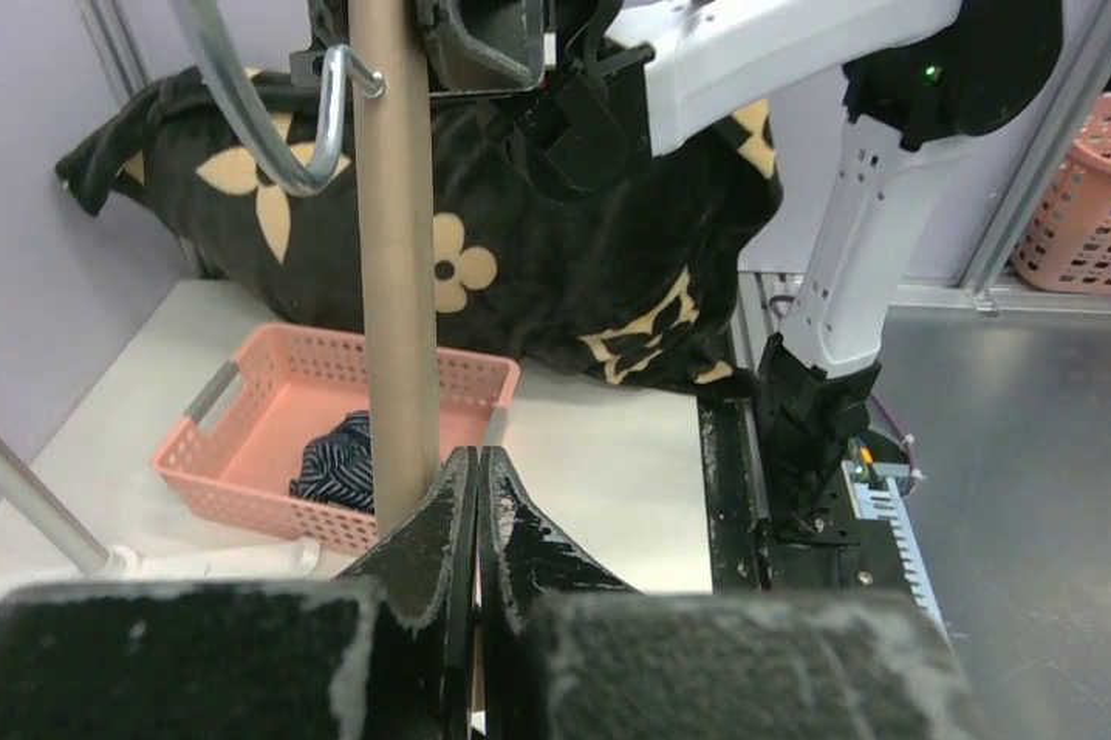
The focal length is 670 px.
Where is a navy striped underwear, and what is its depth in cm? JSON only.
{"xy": [333, 480], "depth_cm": 58.5}
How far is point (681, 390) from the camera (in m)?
0.723
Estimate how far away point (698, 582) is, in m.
0.565
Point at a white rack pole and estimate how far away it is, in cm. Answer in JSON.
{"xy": [392, 116], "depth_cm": 11.7}
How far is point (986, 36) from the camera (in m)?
0.339
